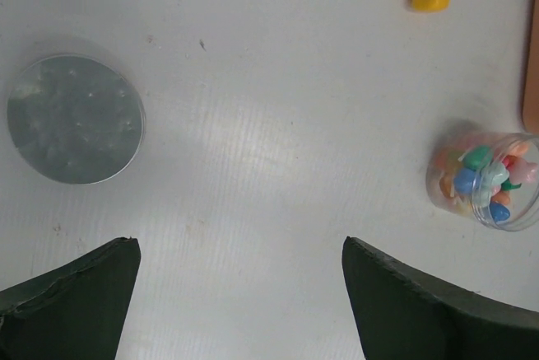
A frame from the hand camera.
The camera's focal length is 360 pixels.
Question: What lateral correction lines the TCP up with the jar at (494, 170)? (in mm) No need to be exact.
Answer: 210 mm right.

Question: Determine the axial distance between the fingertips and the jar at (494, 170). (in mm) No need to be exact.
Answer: 126 mm.

